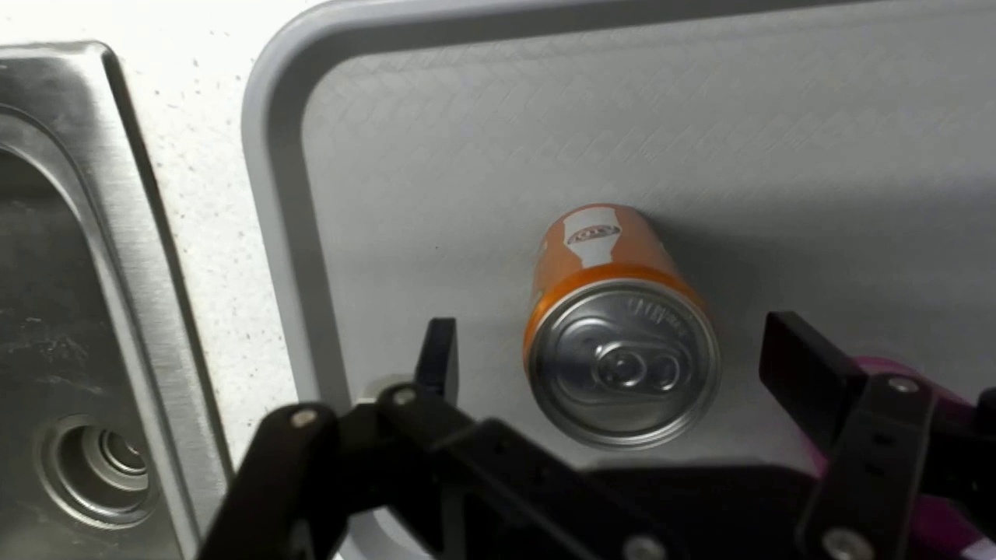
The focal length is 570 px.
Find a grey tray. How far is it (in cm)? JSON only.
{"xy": [787, 127], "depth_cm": 23.3}
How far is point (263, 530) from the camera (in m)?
0.08
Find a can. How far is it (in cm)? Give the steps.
Position in the image: (620, 348)
Opposite edges: (525, 365), (695, 293)
Span in the image = sqrt((695 - 525)^2 + (365 - 293)^2) = 185 px
Real span: about 5.1 cm
Distance from the camera = focal length * real span / span in the image = 570 * 5.1 / 185 = 15.7 cm
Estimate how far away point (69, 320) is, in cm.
44.8
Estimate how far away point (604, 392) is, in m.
0.16
